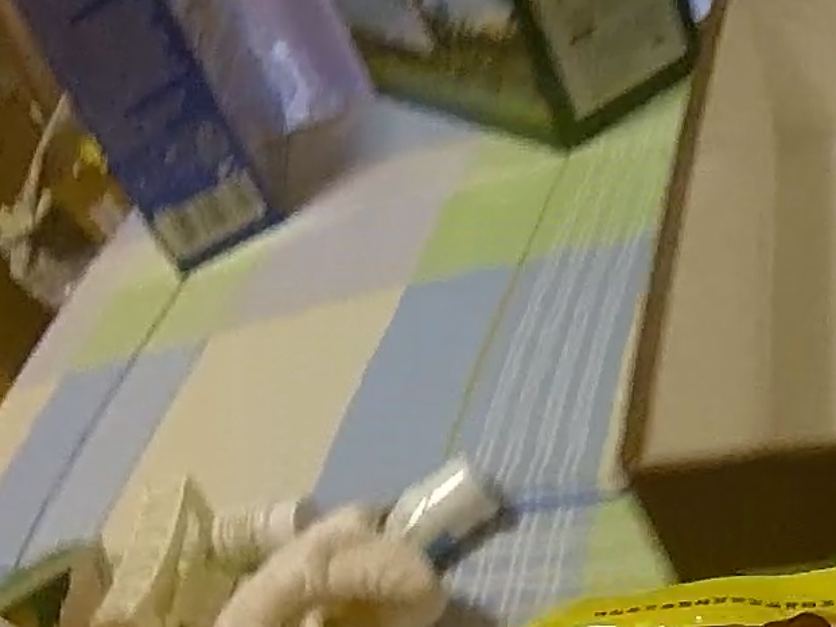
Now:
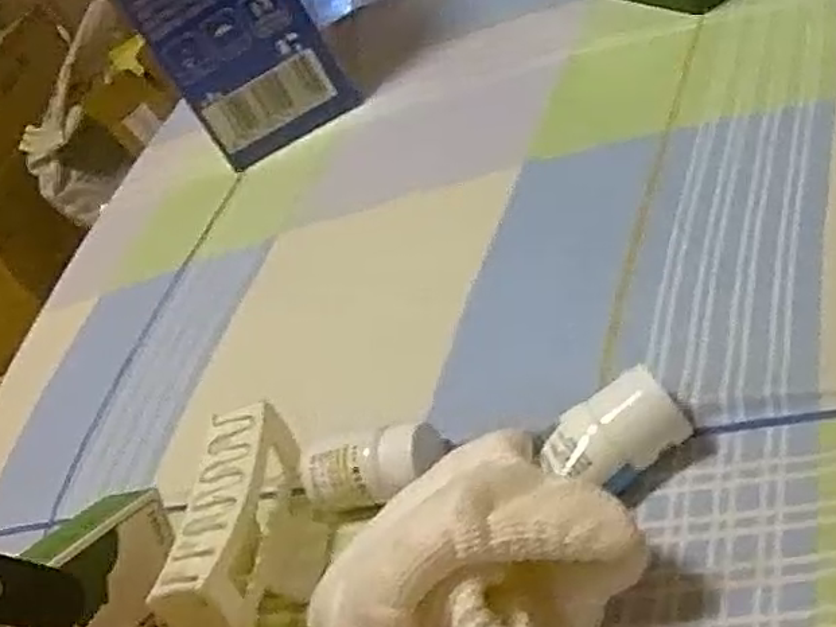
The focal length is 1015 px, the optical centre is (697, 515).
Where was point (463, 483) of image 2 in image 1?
[316, 540]
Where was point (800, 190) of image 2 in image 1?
[614, 314]
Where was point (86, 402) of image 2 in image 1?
[47, 471]
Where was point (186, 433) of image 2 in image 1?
[127, 499]
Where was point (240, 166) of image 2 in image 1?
[183, 272]
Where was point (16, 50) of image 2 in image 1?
out of view
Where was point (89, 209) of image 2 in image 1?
[54, 291]
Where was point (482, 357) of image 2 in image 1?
[358, 447]
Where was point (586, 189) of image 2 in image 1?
[452, 309]
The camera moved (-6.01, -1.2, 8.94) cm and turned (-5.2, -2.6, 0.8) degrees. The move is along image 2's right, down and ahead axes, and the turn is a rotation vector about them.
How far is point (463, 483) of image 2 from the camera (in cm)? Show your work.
In image 1: (316, 540)
Lens distortion: too large to triangulate
Depth by eye ~ 25.6 cm
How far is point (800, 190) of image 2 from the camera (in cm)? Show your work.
In image 1: (614, 314)
Lens distortion: too large to triangulate
Depth by eye ~ 37.8 cm
